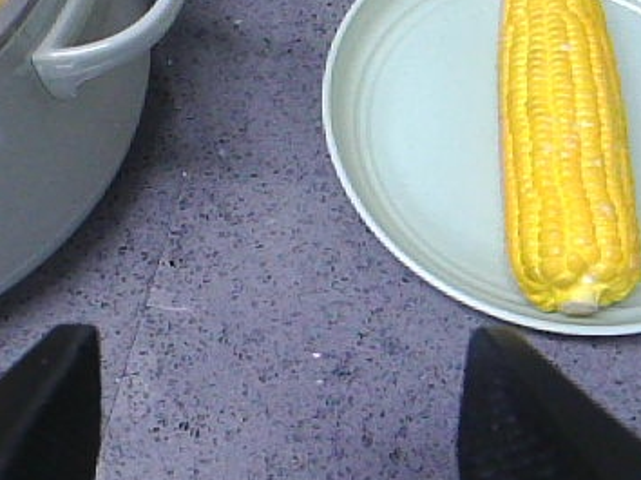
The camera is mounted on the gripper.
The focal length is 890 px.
Query: Need depth of point (270, 343) from the camera.
Result: 360 mm.
Query: Depth ordering question: point (526, 325) in front of point (522, 460) relative to the camera? True or false?
Result: False.
Query: How far is it from point (435, 80) over to point (453, 413)?
Result: 145 mm.
Query: How far is point (435, 80) from me, looking through this camera?
Result: 397 mm.
Query: Which has the larger distance to the camera, point (453, 413) or point (216, 40)?
Result: Point (216, 40).
Query: Tell me how far into the scene point (113, 207) sits, measured from the camera.
Result: 384 mm.
